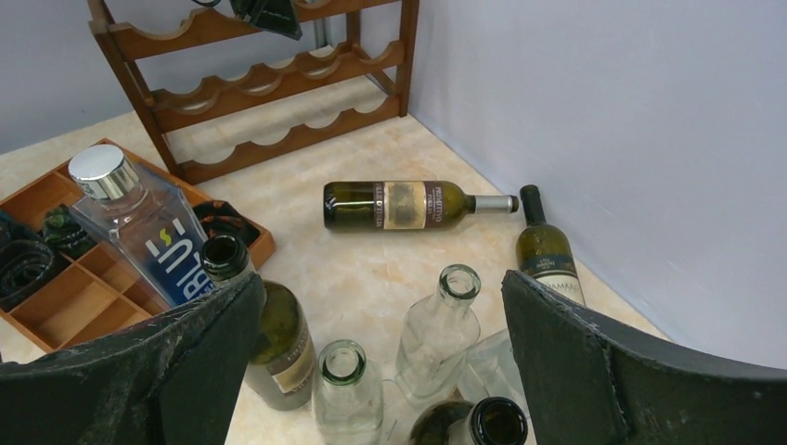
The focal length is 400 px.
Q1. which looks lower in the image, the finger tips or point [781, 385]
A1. Point [781, 385].

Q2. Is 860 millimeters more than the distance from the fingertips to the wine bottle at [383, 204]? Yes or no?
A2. Yes.

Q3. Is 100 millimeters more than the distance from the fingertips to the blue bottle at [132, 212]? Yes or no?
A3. No.

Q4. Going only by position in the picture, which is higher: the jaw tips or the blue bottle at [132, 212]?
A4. The blue bottle at [132, 212].

